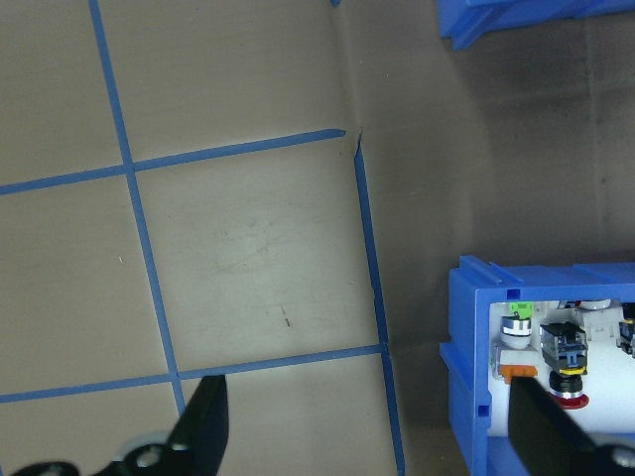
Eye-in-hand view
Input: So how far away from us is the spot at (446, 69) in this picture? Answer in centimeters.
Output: 45.9
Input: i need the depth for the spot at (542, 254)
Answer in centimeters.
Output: 48.3
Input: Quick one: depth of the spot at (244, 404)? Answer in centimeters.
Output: 52.7
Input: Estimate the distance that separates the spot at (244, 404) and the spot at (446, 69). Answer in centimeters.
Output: 42.3
